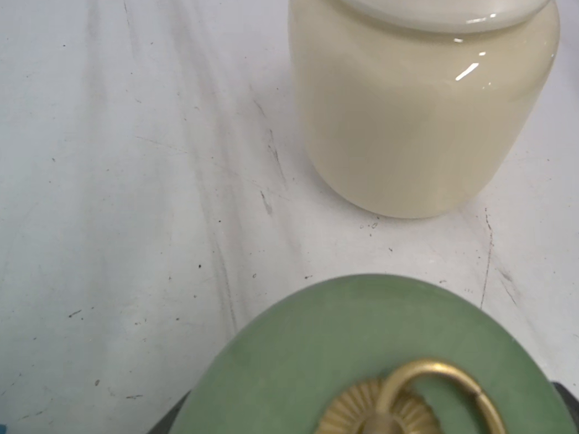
the surface at (191, 308) camera depth (centimetres): 18.9
the surface at (210, 423) distance to camera (centimetres): 7.4
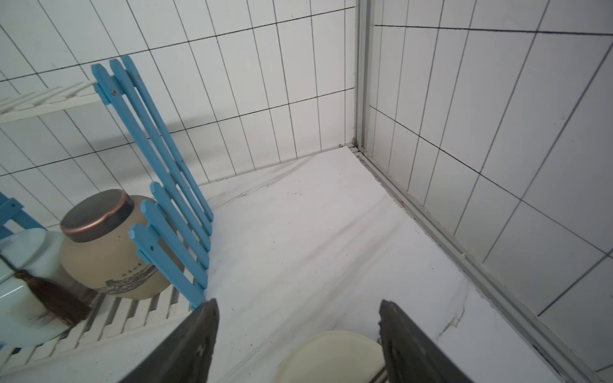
the lid @ (331, 351) camera depth (centimetres): 16.0
the surface at (372, 164) distance to camera (centimetres): 56.6
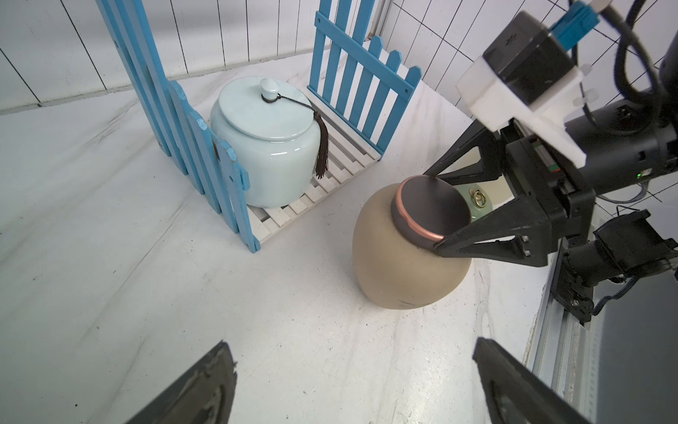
the surface at (389, 273) camera depth (centimetres): 21.5
the tan-brown tea canister @ (404, 264) distance to camera (centimetres): 20.8
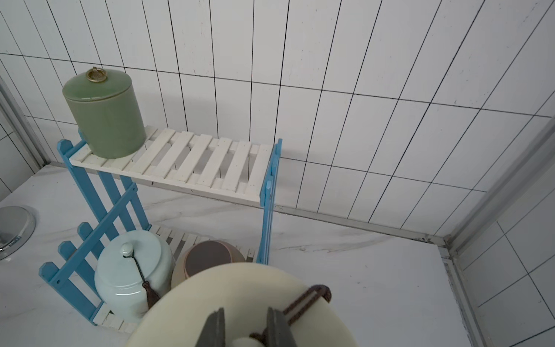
the sage-green canister @ (104, 115) camera depth (centimetres): 28.1
the surface at (229, 145) distance to camera (centimetres): 36.4
